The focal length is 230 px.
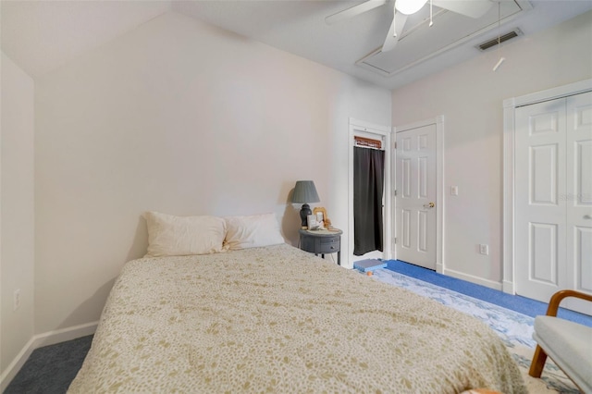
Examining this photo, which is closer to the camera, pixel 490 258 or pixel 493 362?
pixel 493 362

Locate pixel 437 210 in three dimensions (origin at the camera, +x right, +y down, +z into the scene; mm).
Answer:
(1935, 184, 3164)

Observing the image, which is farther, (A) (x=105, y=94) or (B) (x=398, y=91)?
(B) (x=398, y=91)

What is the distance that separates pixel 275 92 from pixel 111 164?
5.74 feet

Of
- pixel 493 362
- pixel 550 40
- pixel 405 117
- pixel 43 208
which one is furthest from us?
pixel 405 117

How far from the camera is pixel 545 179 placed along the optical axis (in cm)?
233

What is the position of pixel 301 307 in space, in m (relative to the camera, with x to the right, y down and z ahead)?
(0.02, 0.51, 1.06)

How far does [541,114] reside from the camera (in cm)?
235

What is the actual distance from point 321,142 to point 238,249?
1.73 metres

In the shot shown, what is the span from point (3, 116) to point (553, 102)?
4.38 m

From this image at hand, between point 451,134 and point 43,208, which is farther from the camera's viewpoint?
point 451,134

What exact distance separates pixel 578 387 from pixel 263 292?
1476mm

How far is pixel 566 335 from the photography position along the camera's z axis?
116cm

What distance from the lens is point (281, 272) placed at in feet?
4.93

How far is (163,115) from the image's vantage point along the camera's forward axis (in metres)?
2.06

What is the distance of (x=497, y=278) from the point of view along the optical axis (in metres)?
2.64

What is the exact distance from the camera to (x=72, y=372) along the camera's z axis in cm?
147

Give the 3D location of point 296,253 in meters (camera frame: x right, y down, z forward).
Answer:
(0.00, 0.47, 1.91)

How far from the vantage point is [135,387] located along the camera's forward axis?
62cm

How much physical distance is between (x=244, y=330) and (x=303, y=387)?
0.35 meters

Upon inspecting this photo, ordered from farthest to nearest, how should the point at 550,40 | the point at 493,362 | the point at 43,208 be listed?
1. the point at 550,40
2. the point at 43,208
3. the point at 493,362

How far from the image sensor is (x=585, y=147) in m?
2.11

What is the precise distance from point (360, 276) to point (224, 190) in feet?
5.07
